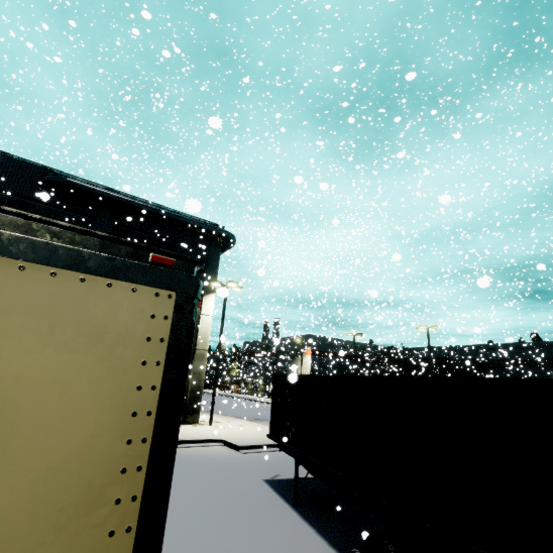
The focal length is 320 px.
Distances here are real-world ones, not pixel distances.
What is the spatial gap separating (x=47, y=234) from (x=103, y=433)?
979 mm

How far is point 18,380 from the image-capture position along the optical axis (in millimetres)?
1363

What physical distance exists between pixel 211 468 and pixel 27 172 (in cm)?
2011

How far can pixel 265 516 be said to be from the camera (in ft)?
28.3

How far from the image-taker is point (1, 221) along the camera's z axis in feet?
4.82

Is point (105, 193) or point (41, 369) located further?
point (105, 193)

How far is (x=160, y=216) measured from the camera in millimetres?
22639

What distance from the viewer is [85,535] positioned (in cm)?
138

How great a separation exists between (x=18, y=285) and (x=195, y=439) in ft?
58.1

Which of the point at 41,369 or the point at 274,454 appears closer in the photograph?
the point at 41,369

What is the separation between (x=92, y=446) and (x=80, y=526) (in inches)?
11.9

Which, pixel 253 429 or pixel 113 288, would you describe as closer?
pixel 113 288

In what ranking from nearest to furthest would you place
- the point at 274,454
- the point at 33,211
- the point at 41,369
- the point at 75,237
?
the point at 41,369 → the point at 75,237 → the point at 274,454 → the point at 33,211

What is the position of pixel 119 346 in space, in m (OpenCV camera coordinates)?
(-0.78, 0.35, 1.61)

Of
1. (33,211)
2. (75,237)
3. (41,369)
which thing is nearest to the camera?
(41,369)

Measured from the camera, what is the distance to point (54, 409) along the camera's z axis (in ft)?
4.63

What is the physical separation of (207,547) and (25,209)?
20901 millimetres

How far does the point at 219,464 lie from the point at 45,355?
46.2ft

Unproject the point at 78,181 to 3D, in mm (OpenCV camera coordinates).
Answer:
(-12489, -5993, 20126)

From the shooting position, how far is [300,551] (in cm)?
697

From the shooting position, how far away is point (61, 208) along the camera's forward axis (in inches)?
799

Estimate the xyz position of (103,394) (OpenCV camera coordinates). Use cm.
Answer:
(-82, 55, 153)

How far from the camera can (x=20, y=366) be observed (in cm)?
138
